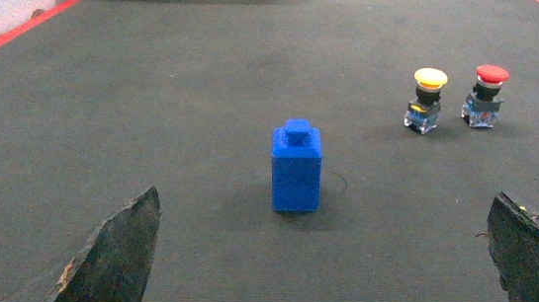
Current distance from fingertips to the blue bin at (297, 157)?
25.9 cm.
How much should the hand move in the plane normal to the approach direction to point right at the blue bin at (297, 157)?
Left 0.1 cm / down 14.1 cm.
